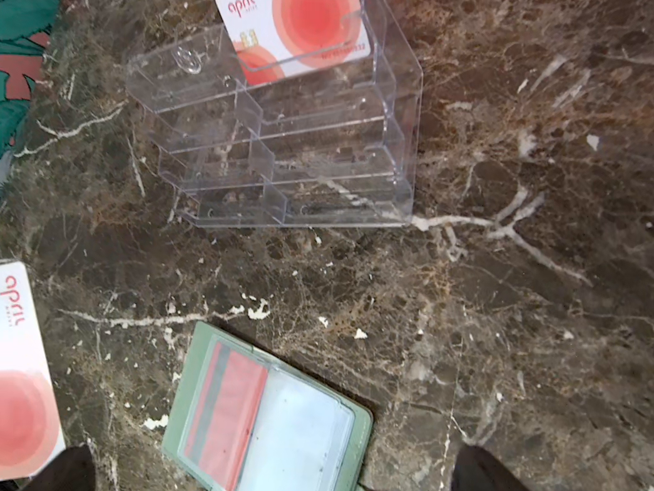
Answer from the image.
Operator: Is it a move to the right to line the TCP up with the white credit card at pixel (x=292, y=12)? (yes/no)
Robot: yes
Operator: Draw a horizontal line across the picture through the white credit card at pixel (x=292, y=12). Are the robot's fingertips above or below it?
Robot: below
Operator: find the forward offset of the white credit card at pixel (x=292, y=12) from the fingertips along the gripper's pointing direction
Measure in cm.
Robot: about 21 cm
